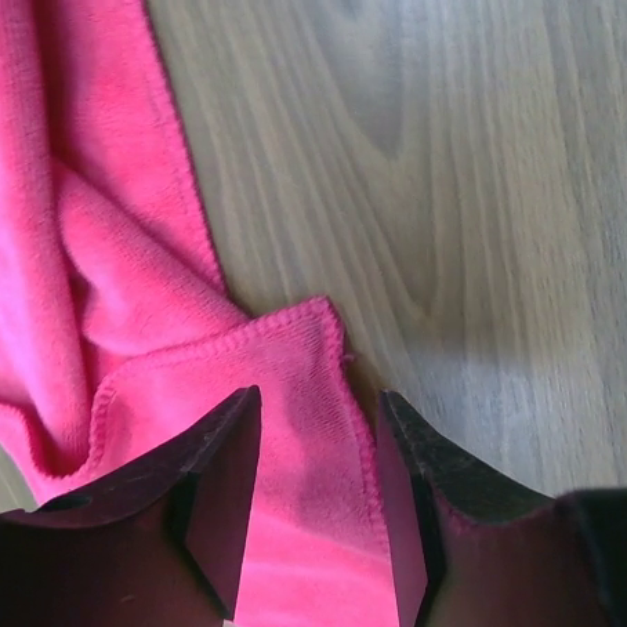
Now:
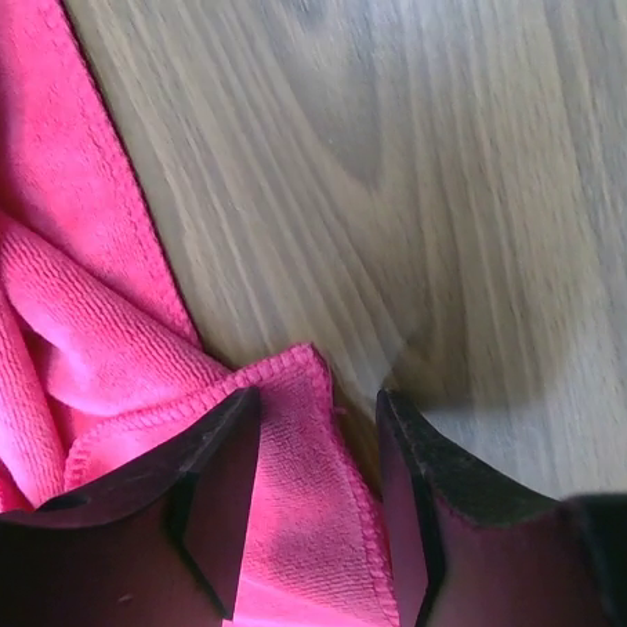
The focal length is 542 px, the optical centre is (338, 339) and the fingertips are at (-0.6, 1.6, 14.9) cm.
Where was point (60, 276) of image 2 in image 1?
[108, 222]
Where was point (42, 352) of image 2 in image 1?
[81, 296]
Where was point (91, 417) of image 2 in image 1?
[121, 356]
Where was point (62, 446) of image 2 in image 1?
[90, 386]
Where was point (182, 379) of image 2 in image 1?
[209, 321]
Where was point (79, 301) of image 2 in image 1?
[123, 245]
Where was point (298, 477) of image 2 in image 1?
[307, 418]
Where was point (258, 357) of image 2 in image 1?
[277, 306]
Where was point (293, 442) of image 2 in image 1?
[304, 386]
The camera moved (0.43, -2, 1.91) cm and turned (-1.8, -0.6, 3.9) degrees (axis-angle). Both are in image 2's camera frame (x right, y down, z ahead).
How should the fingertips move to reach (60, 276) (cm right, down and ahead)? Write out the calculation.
Same point in image 1: (108, 222)
Lens distortion: small
Without the rotation = (108, 222) rotated by (1.8, 0.6, -3.9) degrees = (105, 220)
Shift in y = 220 − 276 = -56 px
Pixels from centre = 220 − 339 = -119 px
Depth = (focal length × move down − pixels from centre × move ahead) / shift = (542 × (-2) − (-119) × 1.91) / (-56) = (-1084 − (-227.29)) / (-56) = -856.71 / (-56) = 15.3 cm
Right of the camera = (x − centre x) × depth / focal length = (60 − 338) × 15.3 / 542 = -7.8 cm
Down from the camera = (y − centre y) × depth / focal length = (276 − 339) × 15.3 / 542 = -1.8 cm
From the fingertips = (right, down, depth) − fingertips = (-7.8, -1.8, 15.3) − (-0.6, 1.6, 14.9) = (-7.2, -3.4, 0.4) cm
Between the fingers? no
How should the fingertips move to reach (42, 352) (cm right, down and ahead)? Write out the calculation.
Same point in image 1: (81, 296)
Lens distortion: small
Without the rotation = (81, 296) rotated by (1.8, 0.6, -3.9) degrees = (84, 296)
Shift in y = 296 − 352 = -56 px
Pixels from centre = 296 − 339 = -43 px
Depth = (focal length × move down − pixels from centre × move ahead) / shift = (542 × (-2) − (-43) × 1.91) / (-56) = (-1084 − (-82.13)) / (-56) = -1001.87 / (-56) = 17.9 cm
Right of the camera = (x − centre x) × depth / focal length = (42 − 338) × 17.9 / 542 = -9.8 cm
Down from the camera = (y − centre y) × depth / focal length = (352 − 339) × 17.9 / 542 = 0.4 cm
From the fingertips = (right, down, depth) − fingertips = (-9.8, 0.4, 17.9) − (-0.6, 1.6, 14.9) = (-9.2, -1.2, 3.0) cm
Between the fingers? no
